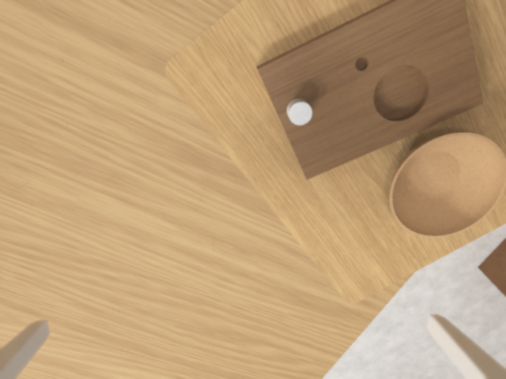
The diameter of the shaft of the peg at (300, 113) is 2.0 centimeters.
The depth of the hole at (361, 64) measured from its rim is 0.6 centimeters.
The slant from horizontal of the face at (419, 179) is 0°.
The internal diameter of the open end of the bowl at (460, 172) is 10.7 centimeters.
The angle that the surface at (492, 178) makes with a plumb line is 33°.
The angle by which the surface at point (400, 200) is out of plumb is 49°.
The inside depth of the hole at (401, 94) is 0.9 centimeters.
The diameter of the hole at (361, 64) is 1.1 centimeters.
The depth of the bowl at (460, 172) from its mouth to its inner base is 2.9 centimeters.
